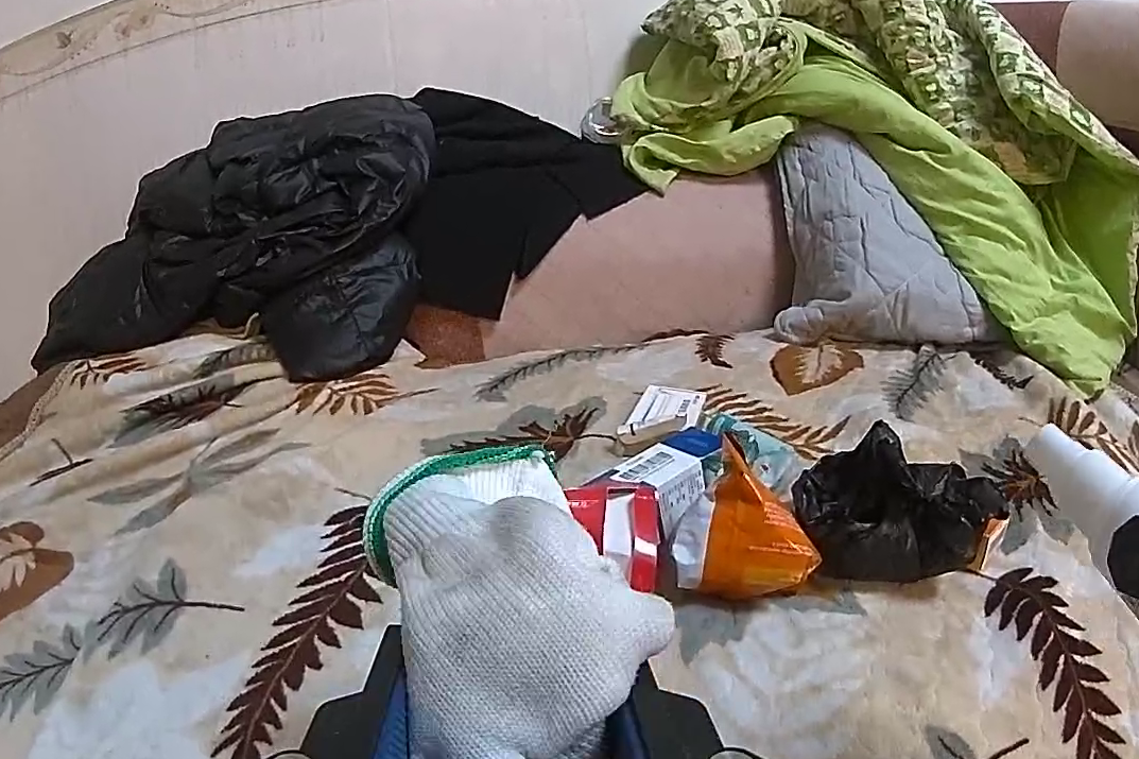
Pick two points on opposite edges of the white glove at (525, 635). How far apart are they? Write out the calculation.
Real size ≈ 4.6 cm
Opposite edges: (404, 653), (674, 615)
Apparent size = √((674 − 404)² + (653 − 615)²) = 273 px
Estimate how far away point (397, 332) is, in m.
0.67
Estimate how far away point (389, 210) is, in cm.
65.0
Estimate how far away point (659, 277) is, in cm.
73.7
